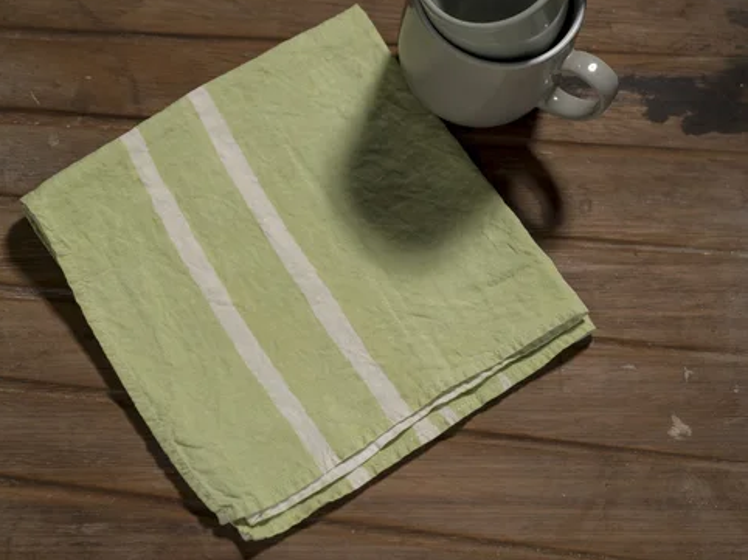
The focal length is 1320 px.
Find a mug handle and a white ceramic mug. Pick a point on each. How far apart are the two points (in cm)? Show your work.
Mug handle: at (590, 78), depth ~ 64.6 cm
White ceramic mug: at (500, 79), depth ~ 64.2 cm
Offset in the image plane ~ 4.5 cm
Depth offset = 64.6 - 64.2 = 0.4 cm
Distance = sqrt(offset in the image plane**2 + depth offset**2) = sqrt(4.5**2 + 0.4**2) = 4.5 cm
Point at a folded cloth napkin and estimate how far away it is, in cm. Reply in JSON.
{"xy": [303, 278], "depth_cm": 68.6}
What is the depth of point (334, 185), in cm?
70.1
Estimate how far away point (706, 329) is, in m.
0.694
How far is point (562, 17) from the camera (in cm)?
63.1
